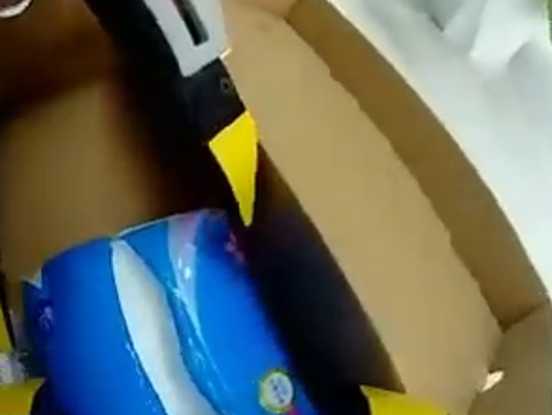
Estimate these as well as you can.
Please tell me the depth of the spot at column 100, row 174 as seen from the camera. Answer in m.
Roughly 0.220 m from the viewpoint.
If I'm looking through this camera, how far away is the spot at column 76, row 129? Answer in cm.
Somewhere near 23.1 cm.
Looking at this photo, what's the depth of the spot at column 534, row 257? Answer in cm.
Around 28.9 cm.
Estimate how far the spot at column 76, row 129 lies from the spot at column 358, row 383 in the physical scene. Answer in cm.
The distance is about 22.0 cm.
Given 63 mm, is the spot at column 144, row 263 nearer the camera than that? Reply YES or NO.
NO
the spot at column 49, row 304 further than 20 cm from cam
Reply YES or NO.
NO
